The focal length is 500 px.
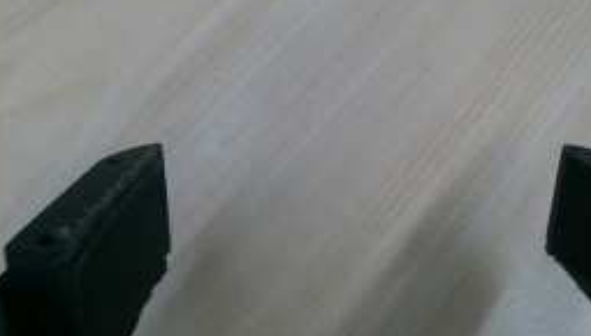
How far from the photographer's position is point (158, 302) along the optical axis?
115 millimetres

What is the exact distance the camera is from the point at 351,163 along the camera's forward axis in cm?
12.5

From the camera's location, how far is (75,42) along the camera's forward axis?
0.445 ft

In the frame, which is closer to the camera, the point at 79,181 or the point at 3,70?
the point at 79,181

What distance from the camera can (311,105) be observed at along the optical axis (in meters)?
0.130

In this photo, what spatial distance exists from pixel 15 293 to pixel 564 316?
110 millimetres

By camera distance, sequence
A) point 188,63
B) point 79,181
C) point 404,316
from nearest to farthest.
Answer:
point 79,181 → point 404,316 → point 188,63

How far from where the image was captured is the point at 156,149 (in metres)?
0.092

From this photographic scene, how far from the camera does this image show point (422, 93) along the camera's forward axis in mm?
132

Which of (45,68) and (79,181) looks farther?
(45,68)

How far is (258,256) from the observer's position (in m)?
0.118

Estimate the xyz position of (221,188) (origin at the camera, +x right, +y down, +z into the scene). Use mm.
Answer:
(-18, 5, 123)

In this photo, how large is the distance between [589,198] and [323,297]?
0.194 feet

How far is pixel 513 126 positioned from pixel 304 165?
56 millimetres

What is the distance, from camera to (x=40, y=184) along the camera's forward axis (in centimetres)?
12.4

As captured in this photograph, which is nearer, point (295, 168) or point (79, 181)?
point (79, 181)

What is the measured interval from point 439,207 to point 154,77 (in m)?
0.080

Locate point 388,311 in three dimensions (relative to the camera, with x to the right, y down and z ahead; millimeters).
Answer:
(21, 32, 114)

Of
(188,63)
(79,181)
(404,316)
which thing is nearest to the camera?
(79,181)

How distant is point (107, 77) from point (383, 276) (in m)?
0.086

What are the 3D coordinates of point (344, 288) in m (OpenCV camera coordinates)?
(0.011, 0.027, 0.116)

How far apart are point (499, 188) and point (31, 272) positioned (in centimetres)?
10.3

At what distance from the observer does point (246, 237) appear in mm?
120
